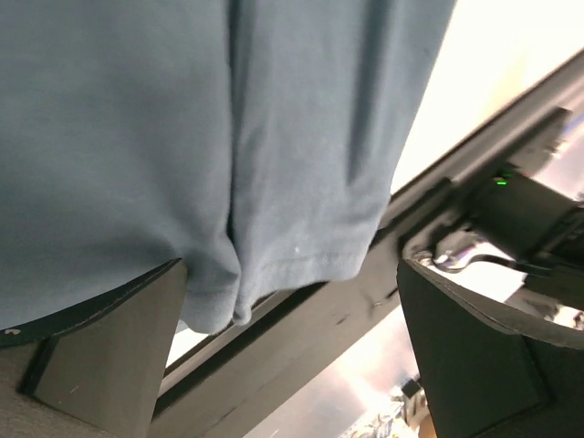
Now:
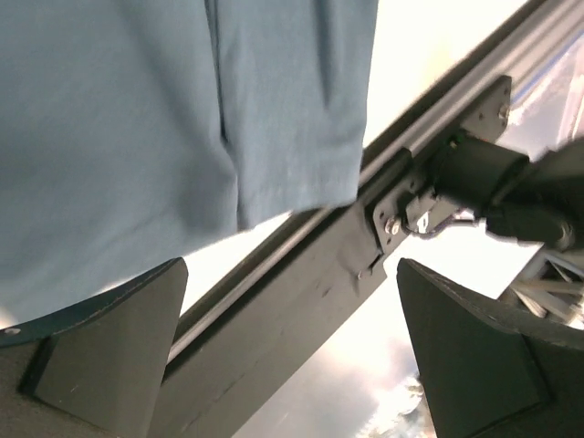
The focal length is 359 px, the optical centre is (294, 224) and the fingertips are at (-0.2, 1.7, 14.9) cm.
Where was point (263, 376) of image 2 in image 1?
[263, 399]
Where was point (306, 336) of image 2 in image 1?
[312, 361]
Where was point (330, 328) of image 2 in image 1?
[337, 351]
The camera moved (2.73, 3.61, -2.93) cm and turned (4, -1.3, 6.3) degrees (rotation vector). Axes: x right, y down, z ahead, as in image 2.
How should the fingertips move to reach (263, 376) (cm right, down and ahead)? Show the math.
Match in image 1: (263, 399)
Lens distortion: small
With the camera's turn undone = (263, 399) rotated by (-4, 1.3, -6.3) degrees = (292, 433)
Shift in y = 433 - 376 = 57 px
Pixels from centre = 433 - 224 = 209 px
Depth = (focal length × move down - pixels from centre × move ahead) / shift = (359 × 3.61 - 209 × (-2.93)) / 57 = (1295.99 - (-612.37)) / 57 = 1908.36 / 57 = 33.5 cm
Right of the camera = (x - centre x) × depth / focal length = (263 - 294) × 33.5 / 359 = -2.9 cm
Down from the camera = (y - centre y) × depth / focal length = (376 - 224) × 33.5 / 359 = 14.2 cm
Offset = (right, down, depth) - fingertips = (-2.9, 14.2, 33.5) - (-0.2, 1.7, 14.9) = (-2.7, 12.5, 18.6) cm
Would closing now pinch that exact spot? no
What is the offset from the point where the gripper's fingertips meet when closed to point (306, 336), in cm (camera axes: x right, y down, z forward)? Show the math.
Match in image 1: (312, 361)
Lens distortion: small
With the camera's turn undone = (312, 361) rotated by (-4, 1.3, -6.3) degrees = (338, 387)
Shift in y = 387 - 336 = 51 px
Pixels from centre = 387 - 224 = 163 px
Depth = (focal length × move down - pixels from centre × move ahead) / shift = (359 × 3.61 - 163 × (-2.93)) / 51 = (1295.99 - (-477.59)) / 51 = 1773.58 / 51 = 34.8 cm
Right of the camera = (x - centre x) × depth / focal length = (306 - 294) × 34.8 / 359 = 1.2 cm
Down from the camera = (y - centre y) × depth / focal length = (336 - 224) × 34.8 / 359 = 10.9 cm
Offset = (right, down, depth) - fingertips = (1.2, 10.9, 34.8) - (-0.2, 1.7, 14.9) = (1.4, 9.2, 19.9) cm
Would closing now pinch that exact spot? no
